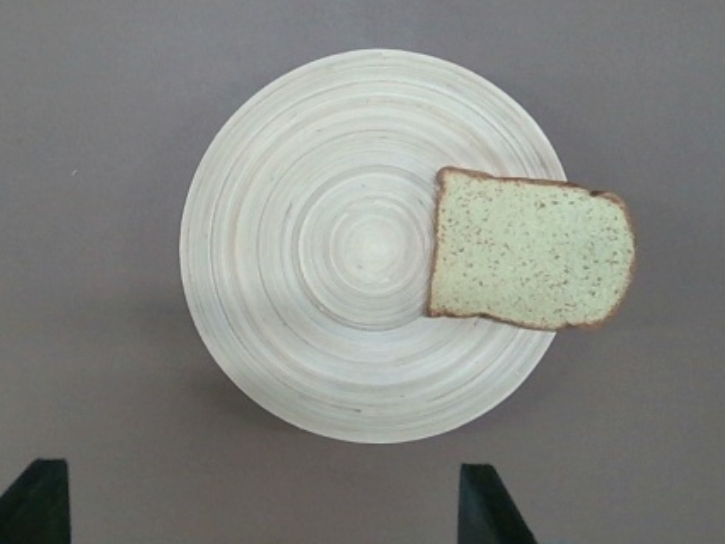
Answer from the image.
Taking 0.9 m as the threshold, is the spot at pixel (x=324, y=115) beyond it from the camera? nope
